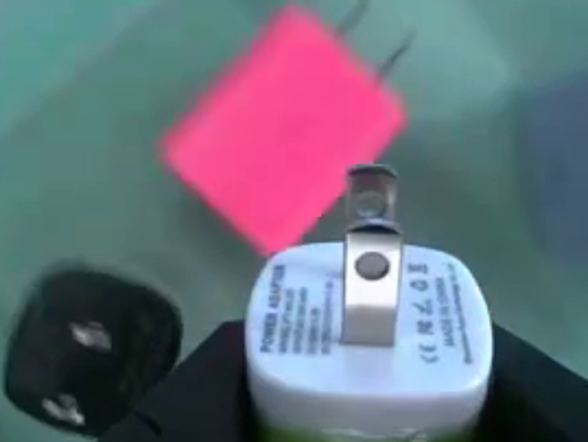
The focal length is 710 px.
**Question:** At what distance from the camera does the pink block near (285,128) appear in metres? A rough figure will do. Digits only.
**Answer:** 0.13

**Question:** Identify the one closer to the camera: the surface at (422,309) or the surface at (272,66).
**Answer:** surface at (422,309)

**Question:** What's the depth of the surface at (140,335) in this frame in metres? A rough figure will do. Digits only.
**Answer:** 0.13

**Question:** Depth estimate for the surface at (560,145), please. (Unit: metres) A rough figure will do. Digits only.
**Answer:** 0.15

